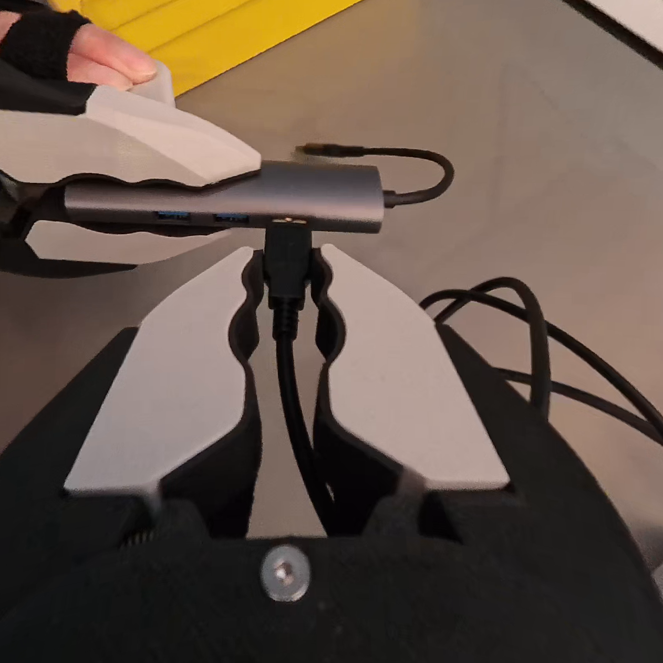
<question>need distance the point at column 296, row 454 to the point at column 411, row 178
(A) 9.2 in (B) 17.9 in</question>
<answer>A</answer>
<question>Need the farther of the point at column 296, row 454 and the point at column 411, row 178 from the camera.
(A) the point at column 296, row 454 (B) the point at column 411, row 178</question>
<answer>B</answer>
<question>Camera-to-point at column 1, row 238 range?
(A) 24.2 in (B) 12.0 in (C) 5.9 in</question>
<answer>C</answer>
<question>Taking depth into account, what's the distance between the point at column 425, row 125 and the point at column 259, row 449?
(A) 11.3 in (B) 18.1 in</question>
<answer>A</answer>
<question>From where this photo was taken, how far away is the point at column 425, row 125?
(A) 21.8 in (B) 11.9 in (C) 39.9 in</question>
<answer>B</answer>
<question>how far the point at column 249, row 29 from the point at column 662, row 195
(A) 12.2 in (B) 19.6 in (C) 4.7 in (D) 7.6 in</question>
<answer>A</answer>
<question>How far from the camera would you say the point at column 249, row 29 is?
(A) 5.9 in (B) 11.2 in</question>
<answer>B</answer>
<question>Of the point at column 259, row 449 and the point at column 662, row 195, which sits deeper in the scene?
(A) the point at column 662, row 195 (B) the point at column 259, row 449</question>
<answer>A</answer>
